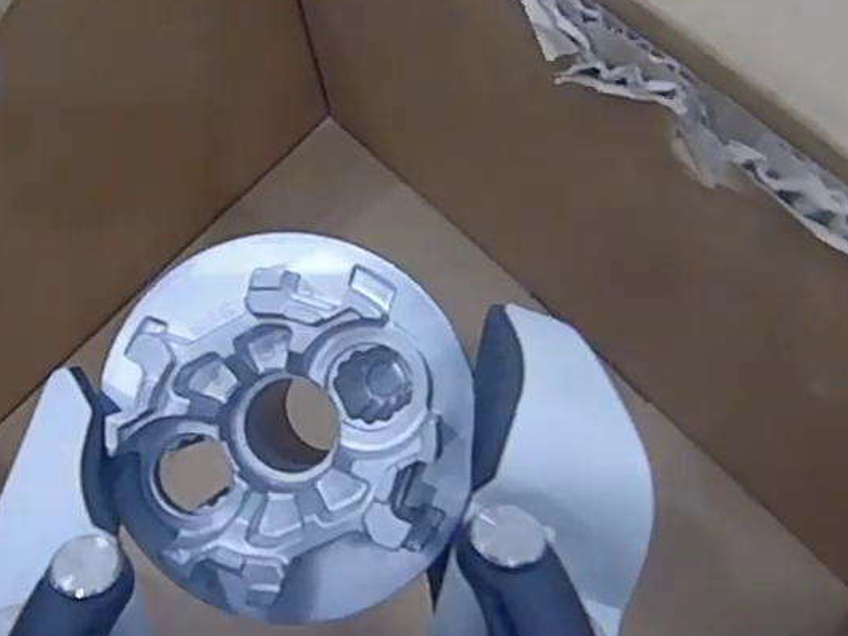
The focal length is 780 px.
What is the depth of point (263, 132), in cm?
31.7
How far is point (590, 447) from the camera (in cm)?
9.5
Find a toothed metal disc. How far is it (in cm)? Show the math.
Position in the image: (337, 503)
Edges: (267, 234), (316, 620)
Size in pixels = sqrt((316 - 267)**2 + (620 - 234)**2) = 389 px
Actual size ~ 6.2 cm
Depth = focal length * actual size / size in pixels = 780 * 6.2 / 389 = 12.4 cm
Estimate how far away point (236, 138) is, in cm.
30.6
